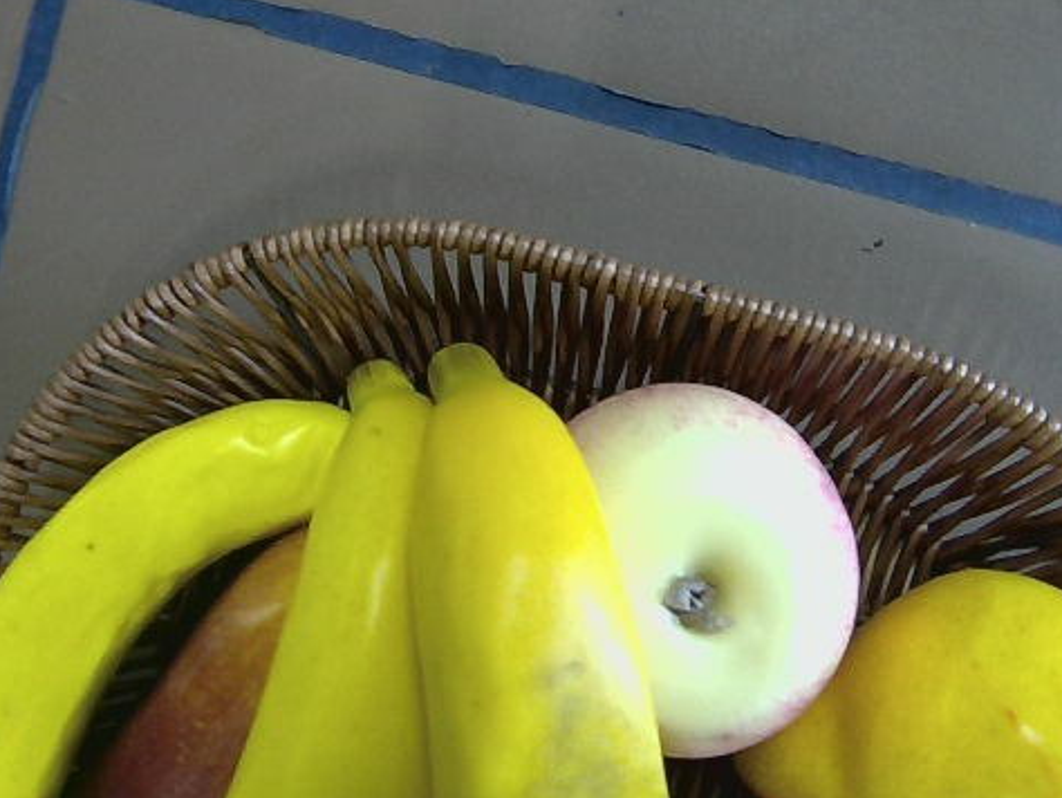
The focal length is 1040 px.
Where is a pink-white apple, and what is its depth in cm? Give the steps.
Pixel: (736, 543)
Endpoints: (684, 383), (784, 727)
Apparent size = √((784 - 684)² + (727 - 383)²) = 358 px
Physical size ≈ 7.4 cm
Depth = focal length × physical size / apparent size = 1040 × 7.4 / 358 = 21.5 cm
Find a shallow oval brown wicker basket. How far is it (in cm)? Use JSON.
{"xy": [953, 471], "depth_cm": 25.1}
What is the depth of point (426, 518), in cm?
18.9
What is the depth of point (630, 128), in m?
0.280
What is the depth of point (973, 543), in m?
0.259
